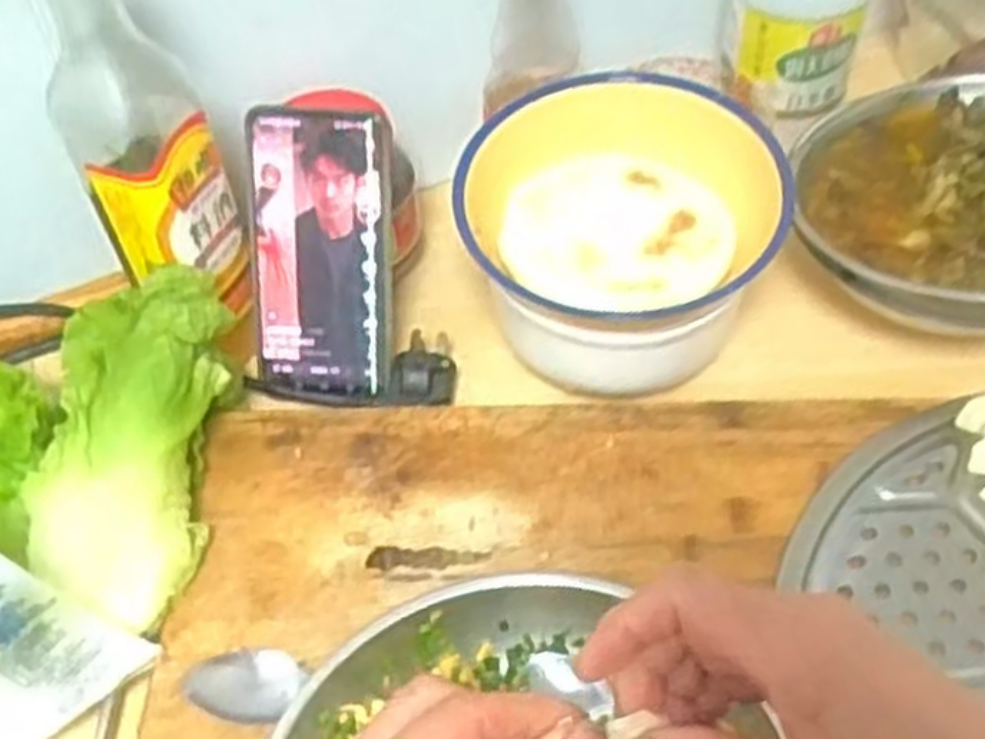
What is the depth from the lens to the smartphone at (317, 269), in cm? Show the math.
Edge pixels: (316, 110), (325, 392)
True size parallel to the image plane ≈ 15.7 cm
Size in the image = √((325 − 316)² + (392 − 110)²) = 282 px
Focal length ≈ 1100 px
Depth = focal length × true size ÷ size in the image = 1100 × 15.7 ÷ 282 = 61.2 cm
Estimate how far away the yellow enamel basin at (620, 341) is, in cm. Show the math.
Edge pixels: (451, 207), (793, 207)
True size parallel to the image plane ≈ 19.1 cm
Size in the image = 793 − 451 = 342 px
Depth = focal length × true size ÷ size in the image = 1100 × 19.1 ÷ 342 = 61.4 cm
